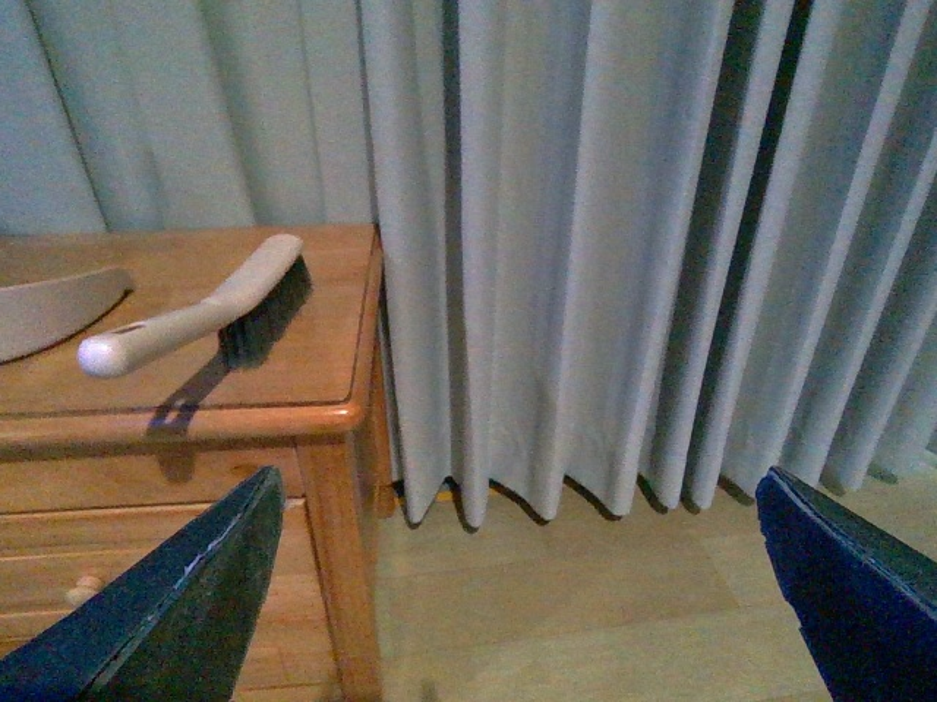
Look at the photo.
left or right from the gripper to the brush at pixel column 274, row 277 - left
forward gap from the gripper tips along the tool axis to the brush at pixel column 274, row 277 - 0.36 m
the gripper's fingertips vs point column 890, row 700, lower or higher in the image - higher
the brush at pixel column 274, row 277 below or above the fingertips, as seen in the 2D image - above
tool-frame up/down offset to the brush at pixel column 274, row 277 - down: 0.11 m
